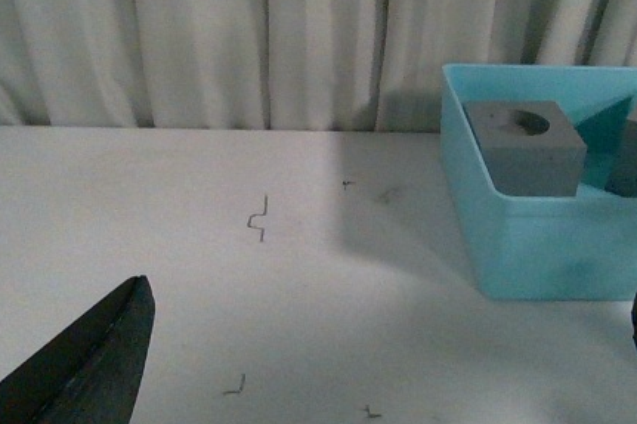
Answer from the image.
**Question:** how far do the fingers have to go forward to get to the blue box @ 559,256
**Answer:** Around 25.5 cm

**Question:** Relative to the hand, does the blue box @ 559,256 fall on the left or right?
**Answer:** Right

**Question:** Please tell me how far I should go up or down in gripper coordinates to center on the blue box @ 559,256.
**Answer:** Down: 20.5 cm

